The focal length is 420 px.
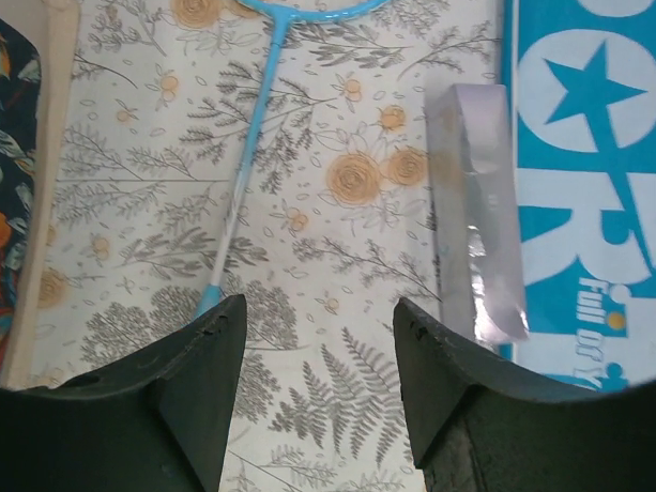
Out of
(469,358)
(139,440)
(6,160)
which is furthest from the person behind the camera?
(6,160)

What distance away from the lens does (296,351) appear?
0.299 meters

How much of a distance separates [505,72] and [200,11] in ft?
0.770

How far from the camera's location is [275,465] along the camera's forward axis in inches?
11.49

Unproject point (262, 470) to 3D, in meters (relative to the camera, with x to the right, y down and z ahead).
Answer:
(-0.046, 0.159, 0.291)

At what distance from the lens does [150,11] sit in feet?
1.044

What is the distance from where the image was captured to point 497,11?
0.325 m

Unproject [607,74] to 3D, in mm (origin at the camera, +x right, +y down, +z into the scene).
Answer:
(203, -125, 304)

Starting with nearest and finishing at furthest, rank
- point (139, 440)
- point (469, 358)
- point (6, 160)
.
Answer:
1. point (139, 440)
2. point (469, 358)
3. point (6, 160)

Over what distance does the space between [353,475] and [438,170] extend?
22.5 centimetres

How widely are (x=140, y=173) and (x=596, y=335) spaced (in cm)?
34.4

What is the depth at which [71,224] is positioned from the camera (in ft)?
0.992

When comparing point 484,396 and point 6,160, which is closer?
point 484,396

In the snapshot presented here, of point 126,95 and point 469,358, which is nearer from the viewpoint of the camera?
point 469,358

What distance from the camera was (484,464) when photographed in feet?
0.221

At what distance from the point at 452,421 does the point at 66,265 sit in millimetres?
307

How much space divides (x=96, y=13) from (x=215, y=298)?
0.239m

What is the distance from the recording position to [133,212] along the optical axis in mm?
304

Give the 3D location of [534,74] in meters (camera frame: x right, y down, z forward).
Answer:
(0.151, -0.125, 0.304)

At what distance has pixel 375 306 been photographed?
303mm

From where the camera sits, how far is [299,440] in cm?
29.4

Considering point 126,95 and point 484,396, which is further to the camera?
point 126,95

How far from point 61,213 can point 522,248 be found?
0.334 m
